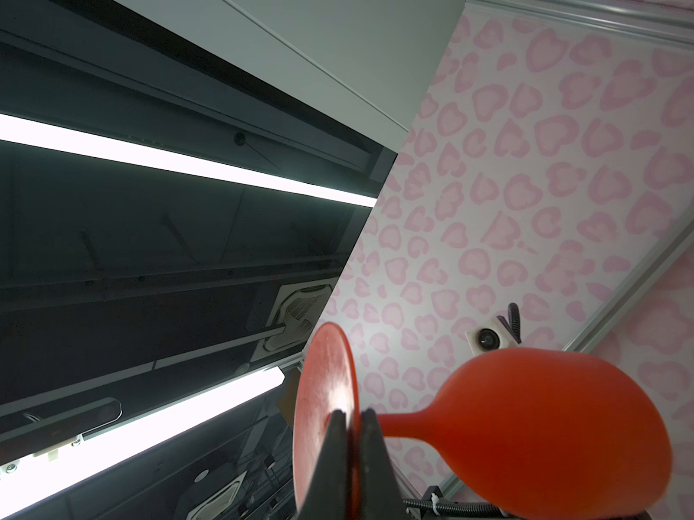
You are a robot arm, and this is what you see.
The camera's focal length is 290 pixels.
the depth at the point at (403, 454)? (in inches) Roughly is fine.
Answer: 31in
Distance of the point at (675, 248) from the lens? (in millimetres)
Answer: 461mm
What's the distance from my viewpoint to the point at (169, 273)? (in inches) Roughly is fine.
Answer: 83in
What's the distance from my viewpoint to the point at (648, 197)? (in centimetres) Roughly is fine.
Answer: 50cm
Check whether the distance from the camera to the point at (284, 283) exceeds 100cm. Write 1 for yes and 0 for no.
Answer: 1
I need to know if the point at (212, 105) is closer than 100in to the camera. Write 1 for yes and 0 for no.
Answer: 1
